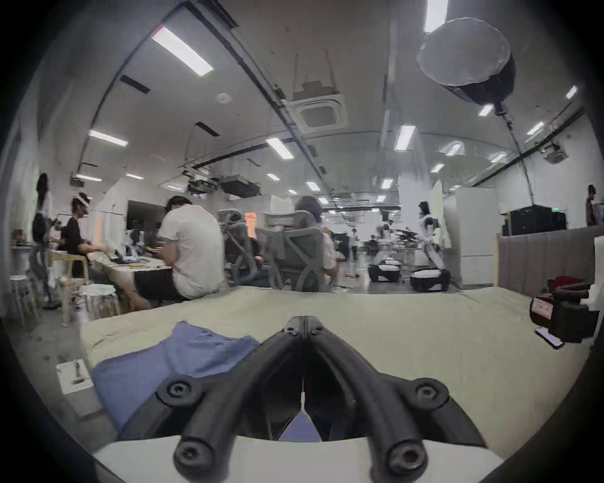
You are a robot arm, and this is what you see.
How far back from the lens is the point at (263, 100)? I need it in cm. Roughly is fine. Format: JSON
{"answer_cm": 407}
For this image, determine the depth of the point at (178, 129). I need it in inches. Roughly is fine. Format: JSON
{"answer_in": 178}
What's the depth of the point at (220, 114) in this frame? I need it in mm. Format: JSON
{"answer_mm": 4430}
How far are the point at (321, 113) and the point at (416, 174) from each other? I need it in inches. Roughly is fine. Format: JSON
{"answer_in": 165}
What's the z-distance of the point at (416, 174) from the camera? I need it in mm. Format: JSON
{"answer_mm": 5028}
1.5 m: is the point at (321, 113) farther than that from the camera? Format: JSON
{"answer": true}
